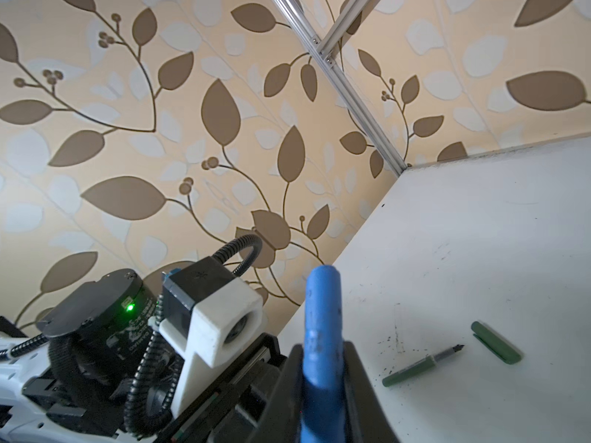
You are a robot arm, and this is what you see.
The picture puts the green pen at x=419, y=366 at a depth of thirty-two centimetres.
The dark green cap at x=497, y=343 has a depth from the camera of twenty-seven centimetres.
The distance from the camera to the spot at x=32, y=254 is fifty-eight centimetres.
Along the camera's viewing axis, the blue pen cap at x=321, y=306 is eight centimetres out.
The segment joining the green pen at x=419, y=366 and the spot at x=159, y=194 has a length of sixty-three centimetres.
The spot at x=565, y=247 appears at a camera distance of twenty-eight centimetres.
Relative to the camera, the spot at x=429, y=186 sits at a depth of sixty centimetres.
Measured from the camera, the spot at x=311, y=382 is eight centimetres away.
